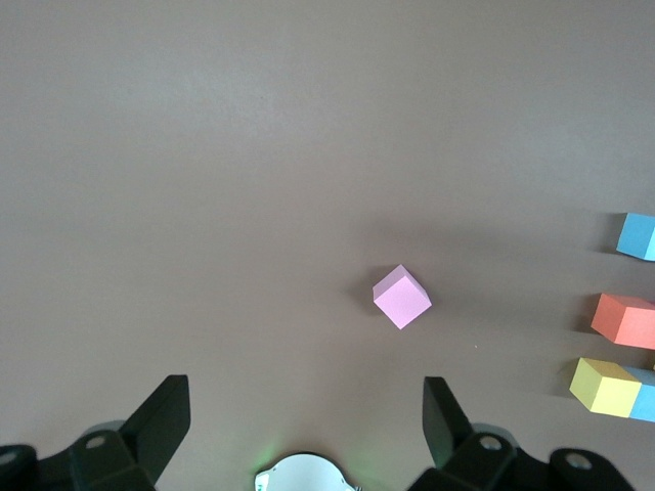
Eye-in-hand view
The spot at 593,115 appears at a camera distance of 22.4 inches.
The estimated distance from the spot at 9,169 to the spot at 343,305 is 22.4 inches.
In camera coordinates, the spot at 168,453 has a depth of 5.2 inches.
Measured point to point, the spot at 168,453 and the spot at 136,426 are 0.9 inches apart.
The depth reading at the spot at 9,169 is 24.4 inches.
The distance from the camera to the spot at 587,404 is 24.5 inches.
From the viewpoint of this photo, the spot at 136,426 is 4.6 inches away.
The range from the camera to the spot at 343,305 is 25.6 inches.
